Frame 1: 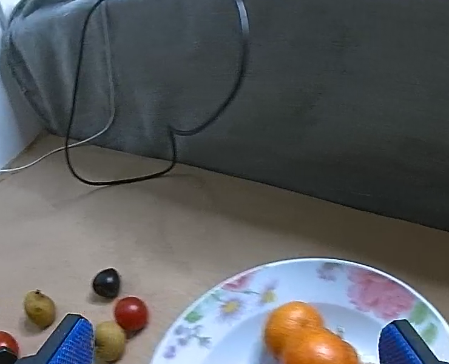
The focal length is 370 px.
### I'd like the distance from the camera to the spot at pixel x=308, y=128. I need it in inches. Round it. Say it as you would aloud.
eleven inches

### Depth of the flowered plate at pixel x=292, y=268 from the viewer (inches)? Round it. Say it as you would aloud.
nine inches

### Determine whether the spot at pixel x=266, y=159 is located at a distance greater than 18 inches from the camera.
no

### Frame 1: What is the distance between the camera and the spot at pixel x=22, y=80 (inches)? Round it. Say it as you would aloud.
seventeen inches

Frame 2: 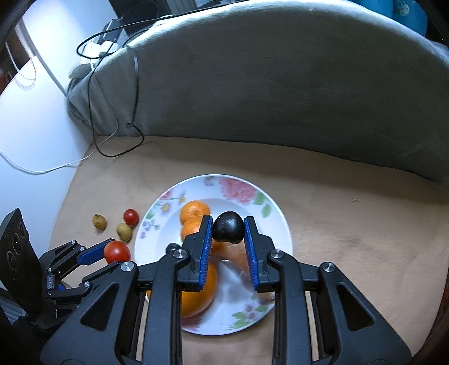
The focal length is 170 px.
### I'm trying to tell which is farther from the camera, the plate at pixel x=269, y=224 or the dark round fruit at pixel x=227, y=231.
the plate

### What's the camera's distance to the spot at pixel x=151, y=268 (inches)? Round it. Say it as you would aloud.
three inches

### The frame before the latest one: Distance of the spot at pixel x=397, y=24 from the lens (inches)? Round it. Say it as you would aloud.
seven inches

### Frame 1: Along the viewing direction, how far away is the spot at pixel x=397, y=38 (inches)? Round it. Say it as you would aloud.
seven inches

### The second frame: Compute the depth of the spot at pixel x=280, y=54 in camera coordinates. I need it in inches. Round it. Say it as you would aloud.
five inches

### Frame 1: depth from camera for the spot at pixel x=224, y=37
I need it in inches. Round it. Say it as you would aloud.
ten inches

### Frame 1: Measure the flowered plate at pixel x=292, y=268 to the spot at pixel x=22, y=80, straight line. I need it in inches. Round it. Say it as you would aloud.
seventeen inches

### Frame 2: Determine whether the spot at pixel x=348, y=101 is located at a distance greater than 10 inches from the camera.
no

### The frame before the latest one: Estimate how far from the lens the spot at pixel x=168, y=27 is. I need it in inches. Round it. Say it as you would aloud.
eleven inches

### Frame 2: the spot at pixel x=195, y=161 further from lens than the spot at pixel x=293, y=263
yes

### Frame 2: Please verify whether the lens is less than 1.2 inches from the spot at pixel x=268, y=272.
no

